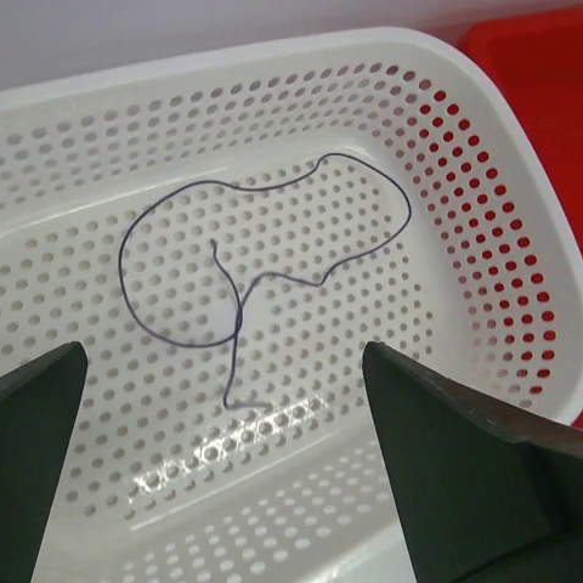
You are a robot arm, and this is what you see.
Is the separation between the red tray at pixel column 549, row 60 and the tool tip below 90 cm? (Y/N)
Y

